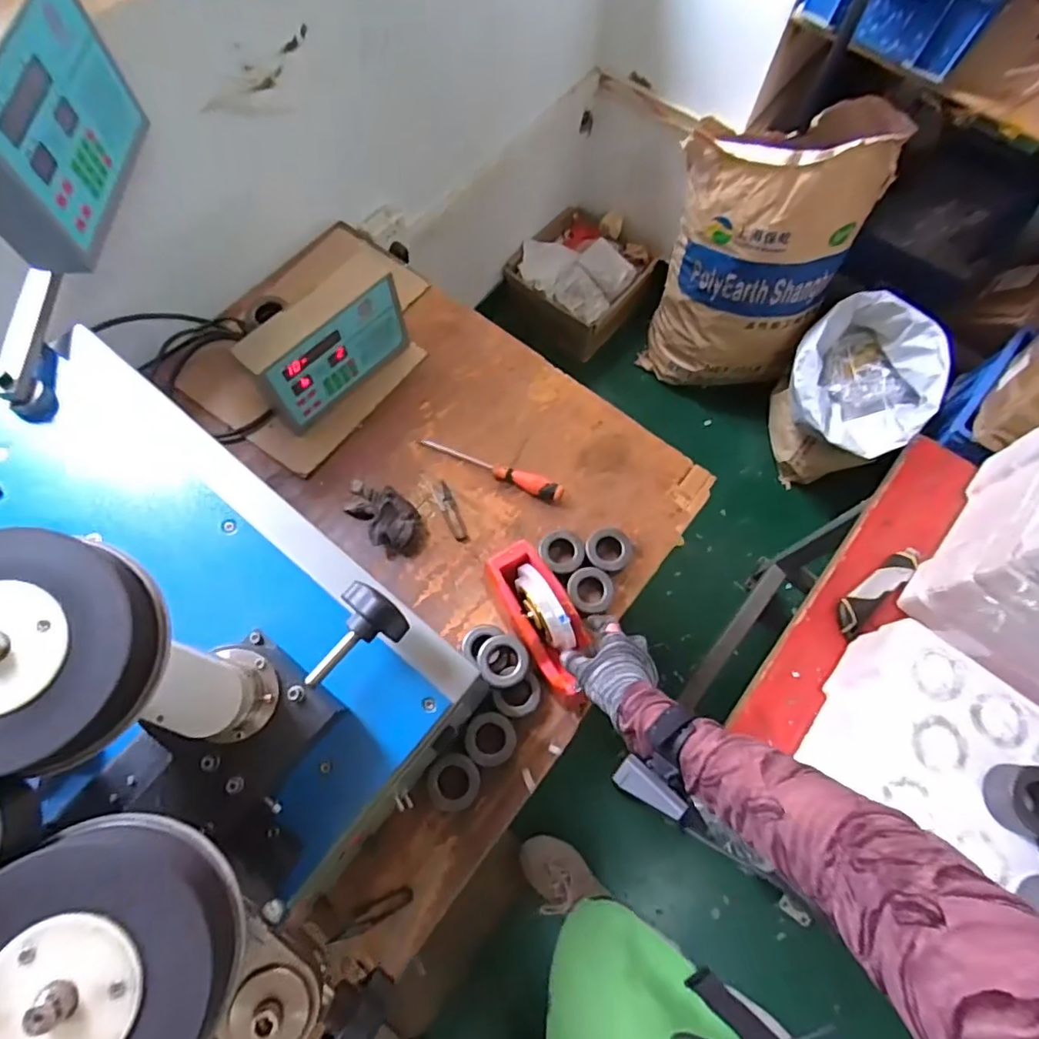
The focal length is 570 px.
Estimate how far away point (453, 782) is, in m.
0.661
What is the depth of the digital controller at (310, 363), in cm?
80.0
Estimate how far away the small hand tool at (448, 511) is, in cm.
81.7
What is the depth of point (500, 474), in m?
0.812
